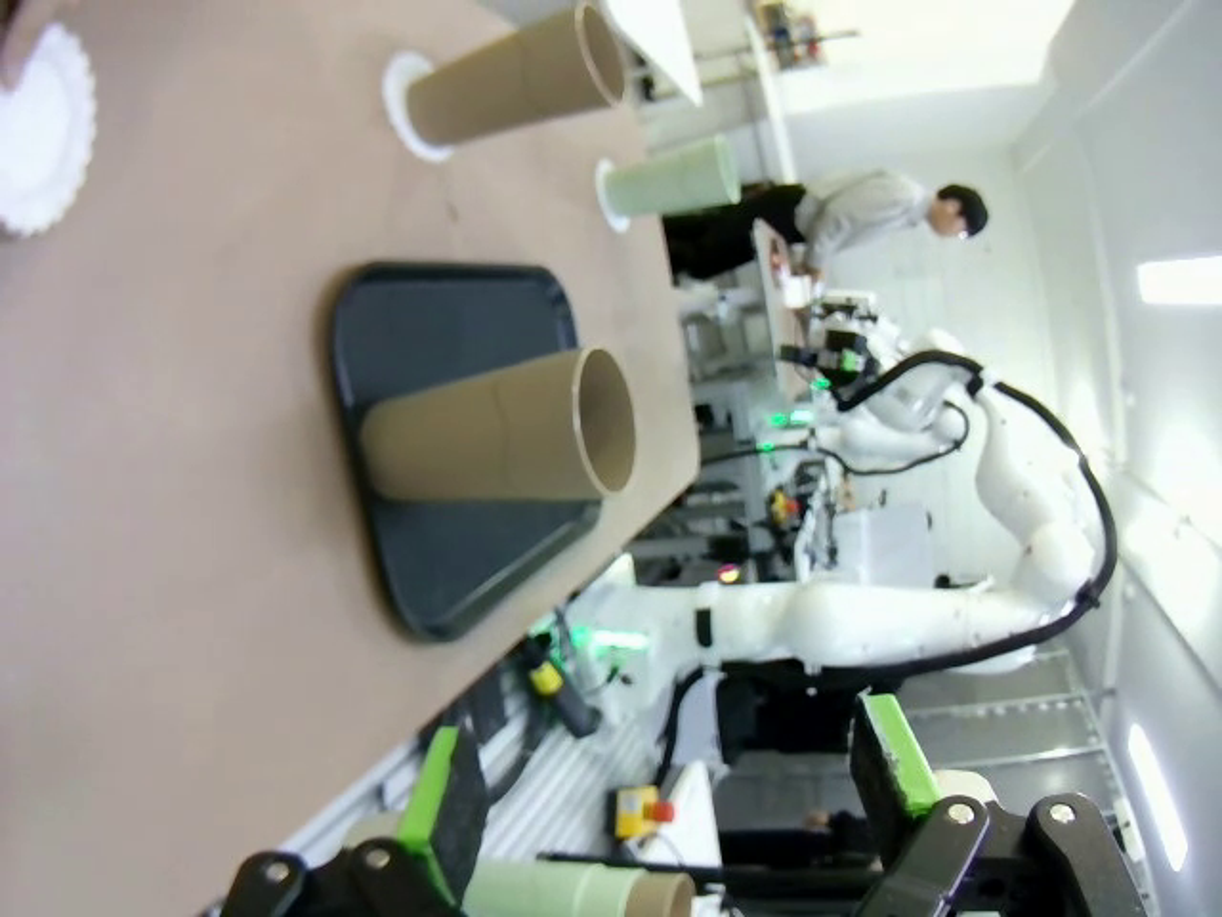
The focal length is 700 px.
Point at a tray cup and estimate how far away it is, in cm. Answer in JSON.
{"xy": [501, 426], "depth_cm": 36.3}
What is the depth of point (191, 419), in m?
0.305
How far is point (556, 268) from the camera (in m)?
0.695
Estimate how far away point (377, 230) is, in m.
0.447
